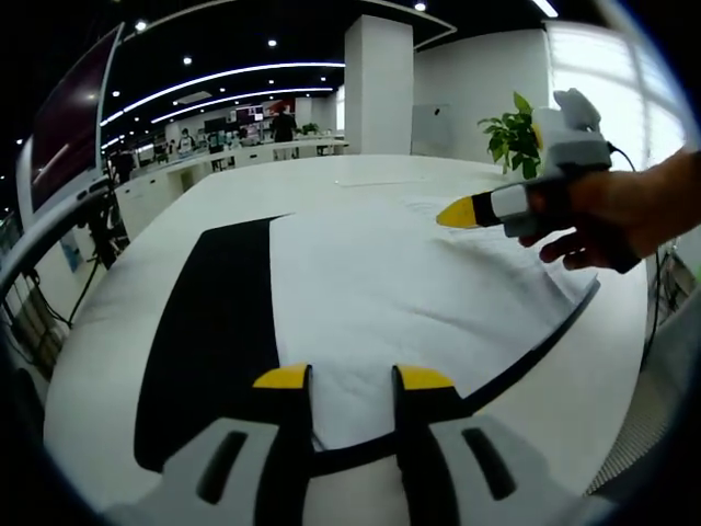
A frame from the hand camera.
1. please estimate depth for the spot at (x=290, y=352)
Roughly 0.13 m.
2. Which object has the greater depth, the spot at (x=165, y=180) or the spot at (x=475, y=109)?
The spot at (x=475, y=109).
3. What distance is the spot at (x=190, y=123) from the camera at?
Roughly 4.71 m.
